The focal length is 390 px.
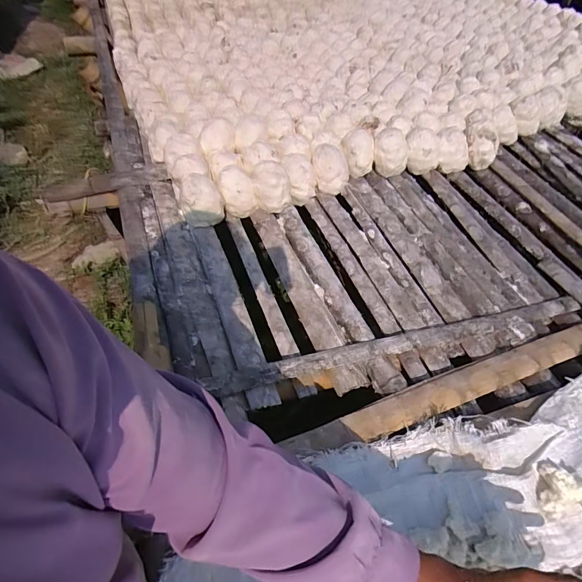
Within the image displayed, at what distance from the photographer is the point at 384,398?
1.982 feet

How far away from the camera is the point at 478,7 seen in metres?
1.58

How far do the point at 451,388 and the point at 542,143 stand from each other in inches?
32.98

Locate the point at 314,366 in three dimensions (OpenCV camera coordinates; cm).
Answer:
(3.7, 12.1, 63.1)

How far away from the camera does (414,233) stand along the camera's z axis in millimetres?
849

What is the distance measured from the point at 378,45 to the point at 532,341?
3.883ft

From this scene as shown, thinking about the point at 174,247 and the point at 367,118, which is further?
the point at 367,118

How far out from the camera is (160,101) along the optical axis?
1.01 metres

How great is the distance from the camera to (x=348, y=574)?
319 mm

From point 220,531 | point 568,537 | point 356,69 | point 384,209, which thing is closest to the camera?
point 220,531

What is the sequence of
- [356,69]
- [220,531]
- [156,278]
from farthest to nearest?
[356,69] > [156,278] > [220,531]

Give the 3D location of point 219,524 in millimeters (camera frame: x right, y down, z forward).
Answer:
(-56, 181, 307)

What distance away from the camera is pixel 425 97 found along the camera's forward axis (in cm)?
100.4

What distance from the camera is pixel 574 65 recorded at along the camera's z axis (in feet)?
3.72

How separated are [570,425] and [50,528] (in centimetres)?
63.3

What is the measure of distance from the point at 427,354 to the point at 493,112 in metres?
0.73

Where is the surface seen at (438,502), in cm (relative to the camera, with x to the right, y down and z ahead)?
(19.1, 27.4, 50.9)

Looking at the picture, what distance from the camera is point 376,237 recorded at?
33.24 inches

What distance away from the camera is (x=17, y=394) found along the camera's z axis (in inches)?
6.30

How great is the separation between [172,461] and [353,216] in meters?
0.73

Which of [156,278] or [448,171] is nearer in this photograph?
[156,278]

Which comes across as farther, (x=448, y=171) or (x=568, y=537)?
(x=448, y=171)

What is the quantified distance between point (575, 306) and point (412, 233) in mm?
329
